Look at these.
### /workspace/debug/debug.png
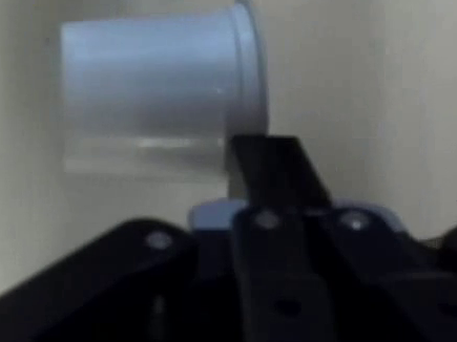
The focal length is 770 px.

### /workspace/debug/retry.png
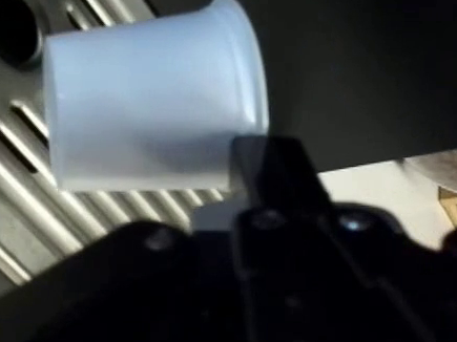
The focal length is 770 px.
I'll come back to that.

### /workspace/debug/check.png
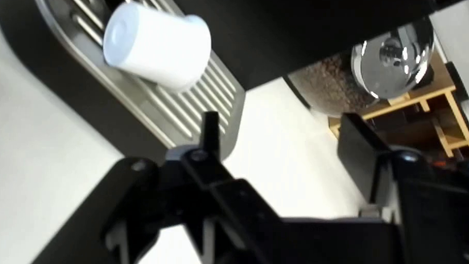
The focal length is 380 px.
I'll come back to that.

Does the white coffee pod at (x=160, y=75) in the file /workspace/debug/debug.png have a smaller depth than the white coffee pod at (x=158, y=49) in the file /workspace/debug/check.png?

yep

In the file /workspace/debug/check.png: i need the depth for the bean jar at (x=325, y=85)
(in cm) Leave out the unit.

55.6

